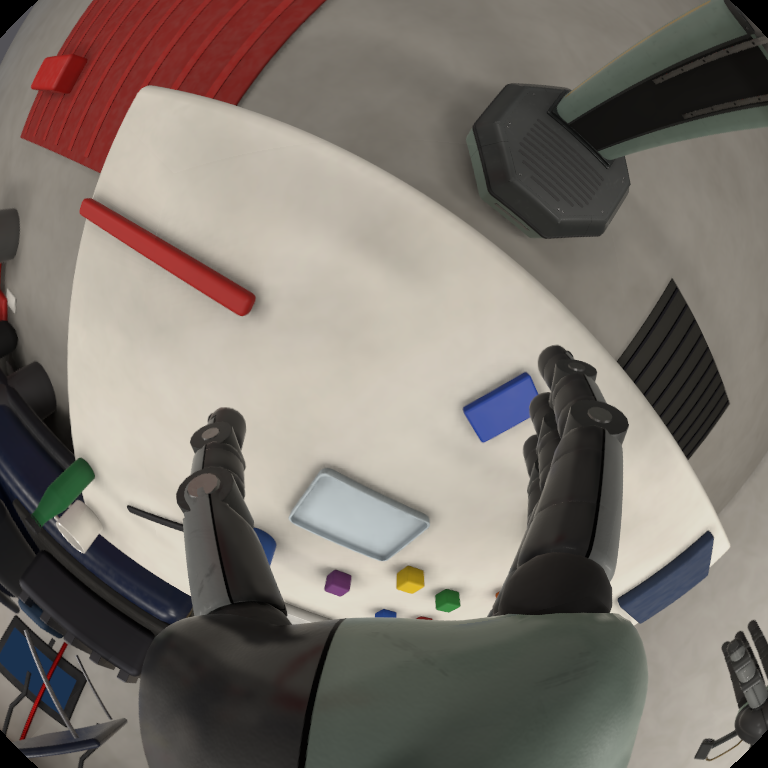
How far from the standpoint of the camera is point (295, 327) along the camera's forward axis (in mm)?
266

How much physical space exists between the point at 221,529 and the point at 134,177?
0.362 meters

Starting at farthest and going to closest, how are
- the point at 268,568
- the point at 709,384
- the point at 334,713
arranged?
the point at 709,384 > the point at 268,568 > the point at 334,713

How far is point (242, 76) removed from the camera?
0.686 meters

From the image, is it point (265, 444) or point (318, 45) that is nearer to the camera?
point (265, 444)

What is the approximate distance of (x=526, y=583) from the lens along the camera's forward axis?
0.036 meters

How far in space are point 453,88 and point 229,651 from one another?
131.7 cm

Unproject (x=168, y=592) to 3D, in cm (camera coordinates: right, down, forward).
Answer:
(-108.9, 105.3, 105.5)

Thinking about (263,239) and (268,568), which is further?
(263,239)

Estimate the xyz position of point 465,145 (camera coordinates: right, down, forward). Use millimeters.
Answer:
(281, -823, 830)

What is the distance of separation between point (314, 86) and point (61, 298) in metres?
1.811

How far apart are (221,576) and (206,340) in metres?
0.275

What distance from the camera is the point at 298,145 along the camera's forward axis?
199 millimetres

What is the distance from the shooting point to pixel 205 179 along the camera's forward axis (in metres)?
0.209

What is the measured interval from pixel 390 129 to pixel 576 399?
3.775 ft

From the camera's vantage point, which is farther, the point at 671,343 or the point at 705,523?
the point at 671,343

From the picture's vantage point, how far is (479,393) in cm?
28.4

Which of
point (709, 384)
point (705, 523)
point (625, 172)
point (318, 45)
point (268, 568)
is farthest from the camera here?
point (709, 384)

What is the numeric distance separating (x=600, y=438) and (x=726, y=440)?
281.3 cm

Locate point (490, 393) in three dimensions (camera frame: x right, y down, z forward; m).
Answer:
(0.099, 0.009, 0.278)

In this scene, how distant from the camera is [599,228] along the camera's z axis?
0.723 metres

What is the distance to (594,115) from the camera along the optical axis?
1.457ft

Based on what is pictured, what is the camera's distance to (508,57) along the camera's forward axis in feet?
2.080
